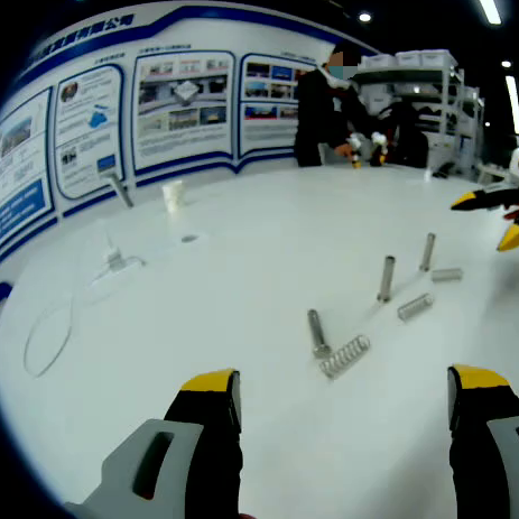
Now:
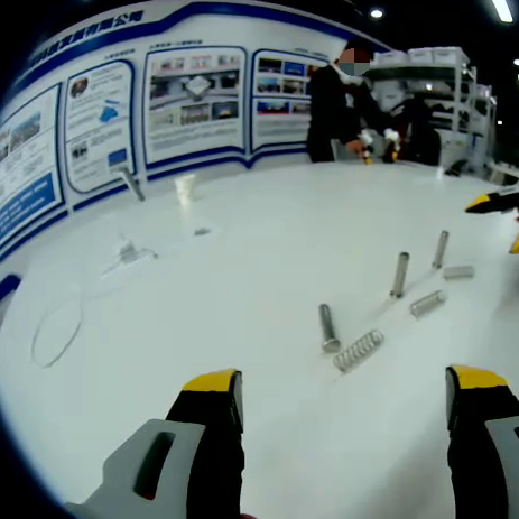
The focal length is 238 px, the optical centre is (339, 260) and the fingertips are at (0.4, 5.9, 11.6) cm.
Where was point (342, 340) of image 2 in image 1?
[332, 345]
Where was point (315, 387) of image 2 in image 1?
[308, 391]
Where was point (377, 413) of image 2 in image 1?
[367, 417]
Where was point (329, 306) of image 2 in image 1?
[318, 311]
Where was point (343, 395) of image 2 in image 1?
[335, 398]
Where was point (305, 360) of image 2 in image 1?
[296, 365]
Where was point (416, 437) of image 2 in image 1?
[415, 438]
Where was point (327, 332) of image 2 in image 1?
[317, 338]
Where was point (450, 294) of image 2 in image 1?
[437, 296]
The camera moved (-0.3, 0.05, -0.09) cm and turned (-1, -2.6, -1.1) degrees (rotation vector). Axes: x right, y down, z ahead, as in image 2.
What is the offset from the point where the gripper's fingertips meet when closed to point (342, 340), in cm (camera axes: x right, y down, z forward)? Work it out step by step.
Same point in image 1: (332, 345)
Lens distortion: small
With the camera's turn undone = (332, 345) rotated by (1, 2.6, 1.1) degrees = (341, 340)
Disparity in x = 341 - 342 = -1 px, too small to triangulate
Depth by eye ≈ 22.5 cm
Right of the camera ≈ 0.3 cm
Down from the camera ≈ 7.8 cm
From the fingertips = (right, down, depth) - fingertips = (0.3, 7.8, 22.5) - (0.4, 5.9, 11.6) = (-0.1, 1.9, 10.9) cm
Between the fingers? no
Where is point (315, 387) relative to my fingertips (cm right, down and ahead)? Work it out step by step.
Same point in image 1: (308, 391)
Lens distortion: too large to triangulate
Depth by eye ≈ 17.7 cm
Right of the camera ≈ -2.0 cm
Down from the camera ≈ 10.5 cm
From the fingertips = (right, down, depth) - fingertips = (-2.0, 10.5, 17.7) - (0.4, 5.9, 11.6) = (-2.4, 4.6, 6.1) cm
Between the fingers? no
